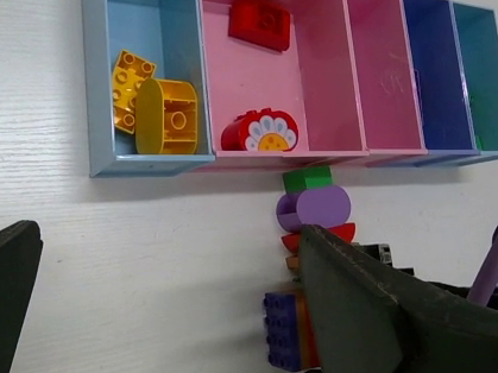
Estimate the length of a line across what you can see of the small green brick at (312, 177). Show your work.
True span: about 4.3 cm
Edge pixels: (285, 184), (331, 173)
Span in pixels = sqrt((331 - 285)^2 + (184 - 173)^2) = 47 px
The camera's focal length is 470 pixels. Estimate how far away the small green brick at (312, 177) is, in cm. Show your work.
Distance from the camera = focal length * true span / span in pixels = 470 * 4.3 / 47 = 43.0 cm
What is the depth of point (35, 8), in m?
0.377
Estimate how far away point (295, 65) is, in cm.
47.3
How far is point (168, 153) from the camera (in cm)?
35.1
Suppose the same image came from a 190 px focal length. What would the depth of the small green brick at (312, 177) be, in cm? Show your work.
Distance from the camera = focal length * true span / span in pixels = 190 * 4.3 / 47 = 17.4 cm
